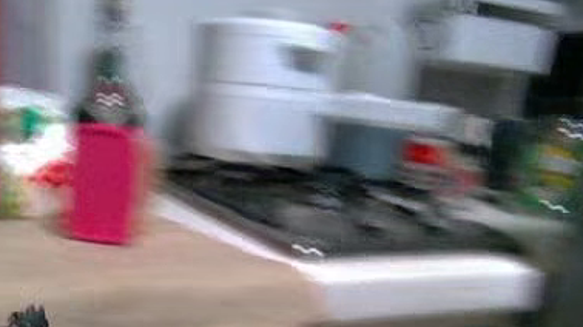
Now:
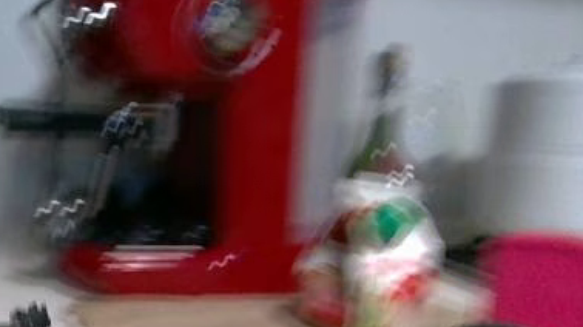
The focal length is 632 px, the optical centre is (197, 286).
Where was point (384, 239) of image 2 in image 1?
[24, 136]
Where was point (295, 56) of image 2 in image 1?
out of view
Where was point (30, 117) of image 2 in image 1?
out of view
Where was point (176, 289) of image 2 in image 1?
out of view
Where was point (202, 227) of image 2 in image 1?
out of view
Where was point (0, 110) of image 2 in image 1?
out of view
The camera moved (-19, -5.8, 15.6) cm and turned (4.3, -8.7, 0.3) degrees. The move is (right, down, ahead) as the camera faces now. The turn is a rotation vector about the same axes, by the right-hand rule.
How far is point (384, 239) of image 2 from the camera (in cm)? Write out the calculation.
Same point in image 1: (24, 136)
Lens distortion: small
Without the rotation = (24, 136) rotated by (-4.3, 8.7, -0.3) degrees = (125, 190)
Disparity in x = 125 - 384 = -259 px
Pixels from centre = 125 - 197 = -72 px
Depth = (focal length * move right - pixels from centre * move ahead) / disparity = (632 * (-19) - (-72) * 15.6) / (-259) = (-12008 - (-1123.2)) / (-259) = -10884.8 / (-259) = 42.0 cm
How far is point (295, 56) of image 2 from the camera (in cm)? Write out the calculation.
Same point in image 1: out of view, so can't triangulate
Depth ~ 49.1 cm
